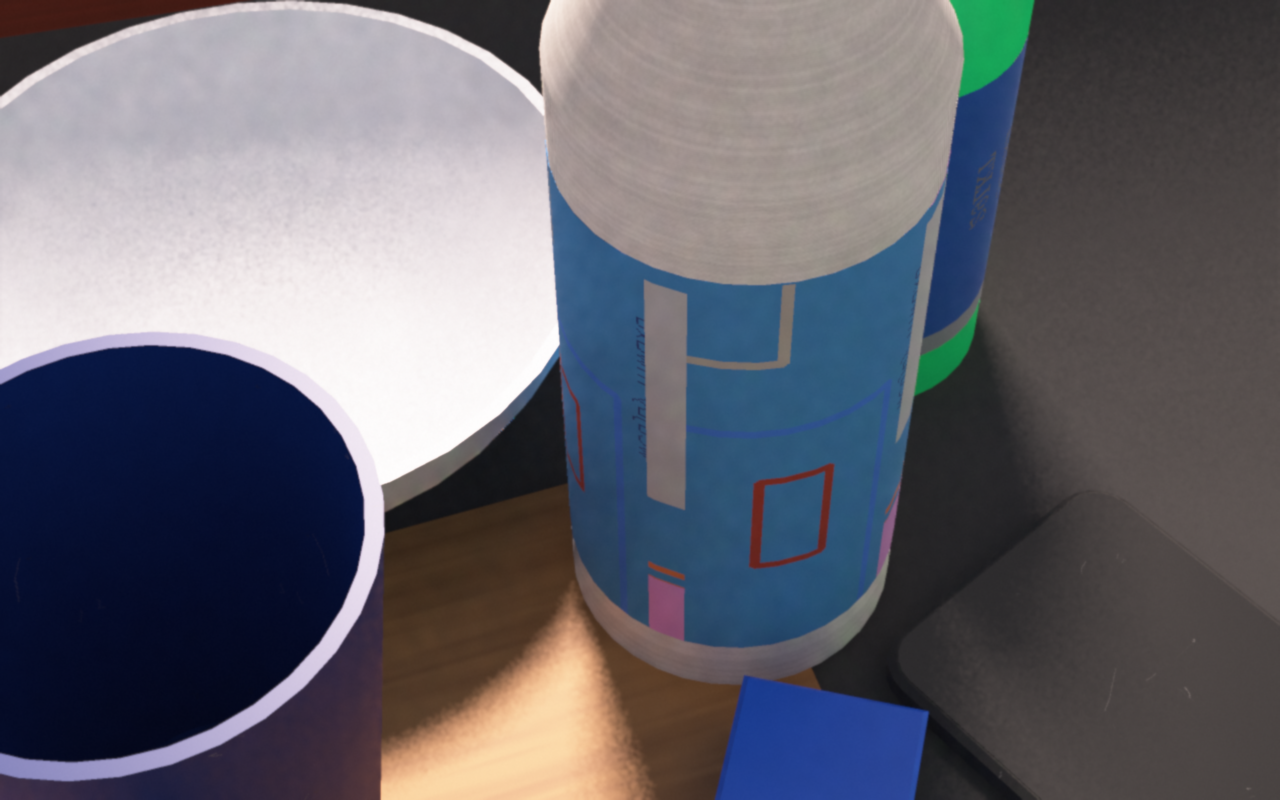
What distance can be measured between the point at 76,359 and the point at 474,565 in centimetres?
12.7

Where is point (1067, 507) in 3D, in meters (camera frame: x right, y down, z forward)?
(0.095, 0.024, 0.451)

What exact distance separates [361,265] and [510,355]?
2.25 inches

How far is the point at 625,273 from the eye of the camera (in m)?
0.339

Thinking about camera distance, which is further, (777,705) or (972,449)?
(972,449)

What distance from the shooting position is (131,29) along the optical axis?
48.9cm

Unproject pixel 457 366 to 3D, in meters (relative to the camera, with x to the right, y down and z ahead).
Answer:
(-0.043, -0.008, 0.477)

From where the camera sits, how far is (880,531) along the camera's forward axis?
41.4cm

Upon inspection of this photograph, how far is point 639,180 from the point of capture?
31.9 centimetres

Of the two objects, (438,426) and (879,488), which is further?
(438,426)

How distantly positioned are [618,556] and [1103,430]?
13.2cm

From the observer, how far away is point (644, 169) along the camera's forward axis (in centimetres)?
31.7

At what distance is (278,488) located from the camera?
36.5cm

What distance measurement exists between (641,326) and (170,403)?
84 mm

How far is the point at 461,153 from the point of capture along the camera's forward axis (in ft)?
1.621

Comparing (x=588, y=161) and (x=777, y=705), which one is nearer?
(x=588, y=161)

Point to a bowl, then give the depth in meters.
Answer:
(294, 213), 0.507 meters

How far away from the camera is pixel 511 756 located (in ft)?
1.381
